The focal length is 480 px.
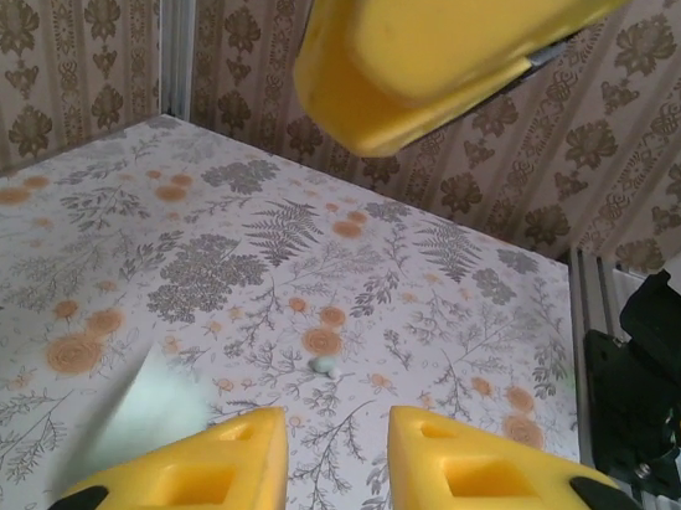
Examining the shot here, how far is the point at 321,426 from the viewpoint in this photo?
39.9 cm

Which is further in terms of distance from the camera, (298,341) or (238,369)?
(298,341)

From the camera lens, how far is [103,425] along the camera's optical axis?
0.357 metres

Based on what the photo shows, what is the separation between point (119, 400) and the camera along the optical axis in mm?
375

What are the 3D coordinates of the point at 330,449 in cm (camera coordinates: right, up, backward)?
(-0.8, -15.5, -38.4)

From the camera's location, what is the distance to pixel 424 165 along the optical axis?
0.781m

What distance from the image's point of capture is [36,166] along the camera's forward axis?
24.07 inches

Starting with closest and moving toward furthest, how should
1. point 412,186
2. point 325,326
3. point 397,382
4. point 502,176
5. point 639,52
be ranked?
1. point 397,382
2. point 325,326
3. point 639,52
4. point 502,176
5. point 412,186

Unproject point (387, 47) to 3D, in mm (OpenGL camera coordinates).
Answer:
(7, 30, -70)

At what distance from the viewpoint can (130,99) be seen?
2.613 ft

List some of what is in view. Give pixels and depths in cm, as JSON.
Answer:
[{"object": "earbud", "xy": [325, 364], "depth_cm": 44.1}]

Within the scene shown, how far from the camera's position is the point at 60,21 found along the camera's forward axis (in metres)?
0.617

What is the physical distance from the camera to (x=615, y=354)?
1.804ft

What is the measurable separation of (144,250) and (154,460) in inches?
19.61

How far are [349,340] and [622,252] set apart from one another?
495 millimetres

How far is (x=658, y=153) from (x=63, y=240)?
0.753m

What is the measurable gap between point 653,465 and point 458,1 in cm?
50.6

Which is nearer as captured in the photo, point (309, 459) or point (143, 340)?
point (309, 459)
